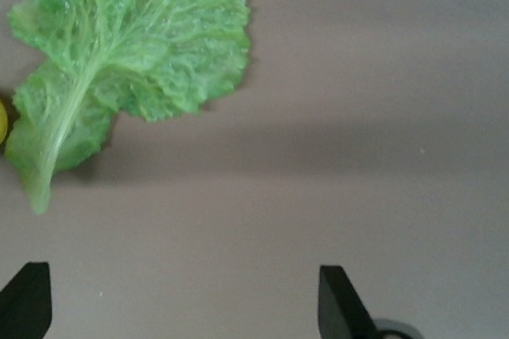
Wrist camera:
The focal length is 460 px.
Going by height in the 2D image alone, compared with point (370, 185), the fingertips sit lower.
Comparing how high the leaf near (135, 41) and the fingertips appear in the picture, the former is higher.
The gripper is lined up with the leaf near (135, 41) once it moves 1.3 inches to the left and 3.4 inches up.
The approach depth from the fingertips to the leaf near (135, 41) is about 3.4 inches.
